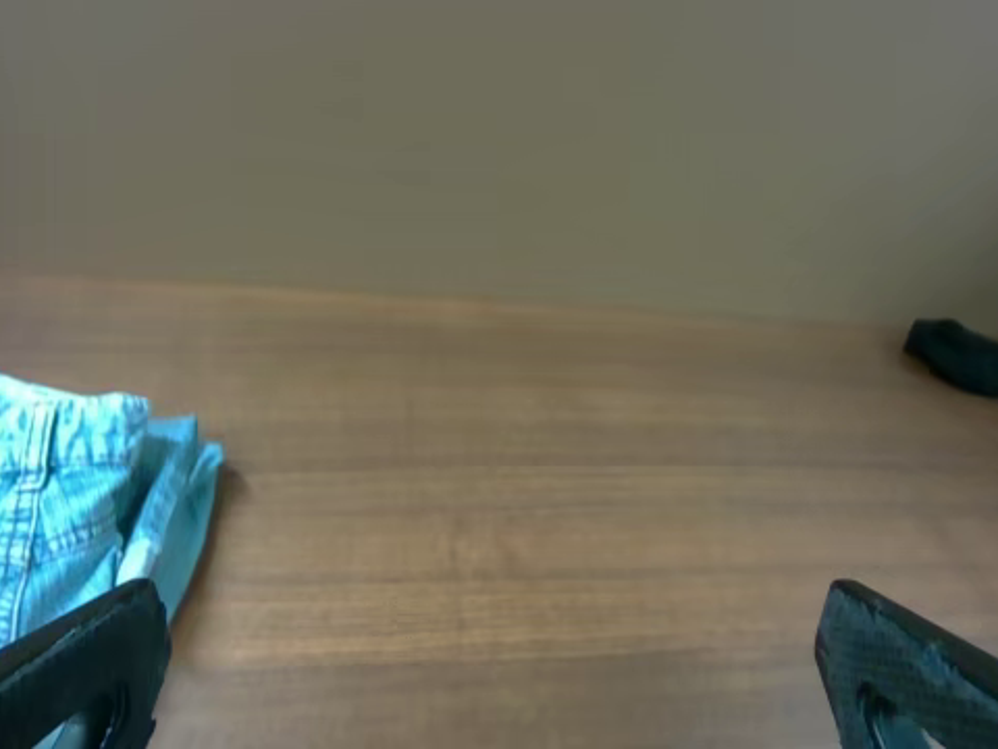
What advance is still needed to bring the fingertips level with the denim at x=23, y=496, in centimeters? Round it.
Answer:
18
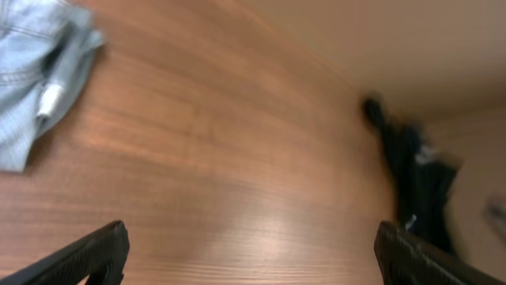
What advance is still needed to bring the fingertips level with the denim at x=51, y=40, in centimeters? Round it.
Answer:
19
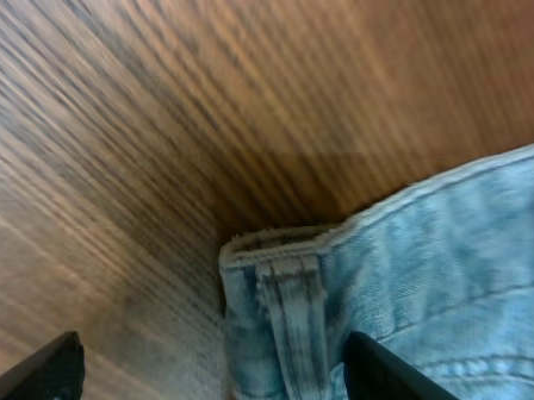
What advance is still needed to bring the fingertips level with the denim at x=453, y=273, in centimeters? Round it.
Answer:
2
